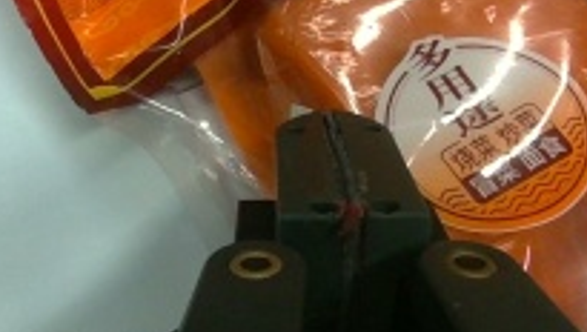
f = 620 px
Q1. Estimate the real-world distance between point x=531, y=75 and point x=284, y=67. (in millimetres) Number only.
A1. 38

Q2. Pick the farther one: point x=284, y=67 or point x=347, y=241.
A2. point x=284, y=67

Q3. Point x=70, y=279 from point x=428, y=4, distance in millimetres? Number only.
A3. 78

